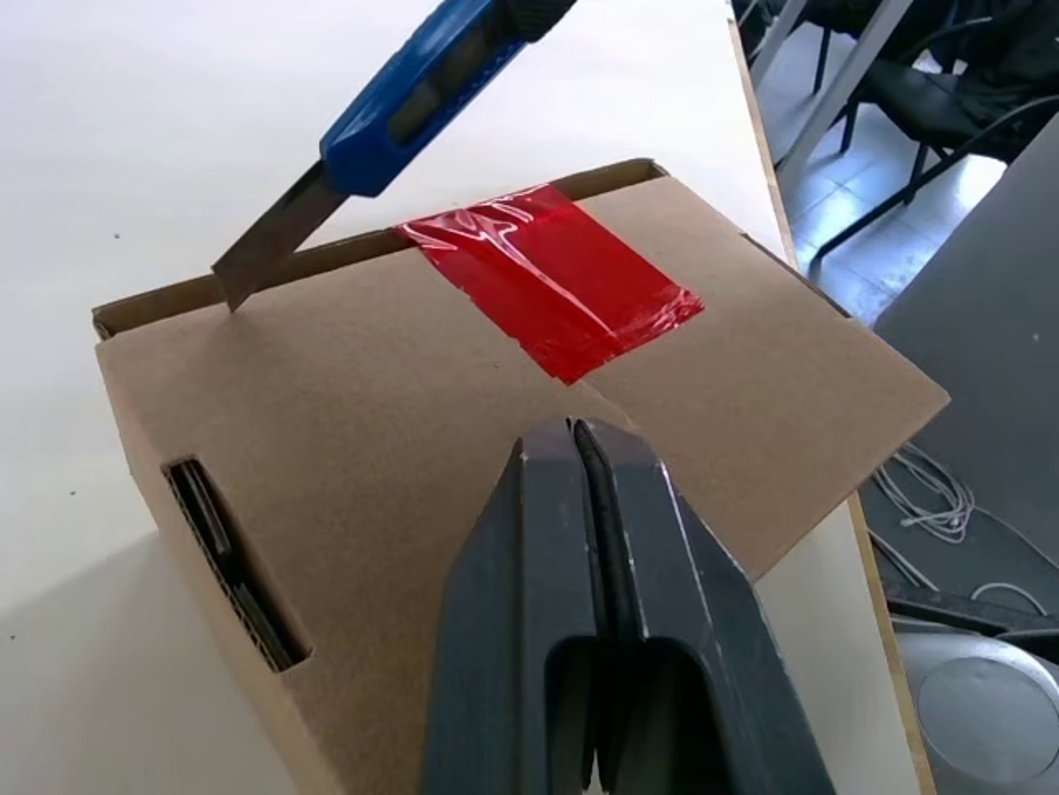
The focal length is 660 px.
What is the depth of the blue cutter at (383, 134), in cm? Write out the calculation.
True size ≈ 1.3 cm
Edges: (353, 103), (409, 161)
Apparent size = √((409 − 353)² + (161 − 103)²) = 81 px
Depth = focal length × true size ÷ apparent size = 660 × 1.3 ÷ 81 = 10.6 cm
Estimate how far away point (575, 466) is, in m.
0.074
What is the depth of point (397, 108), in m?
0.110
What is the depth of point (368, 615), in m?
0.089
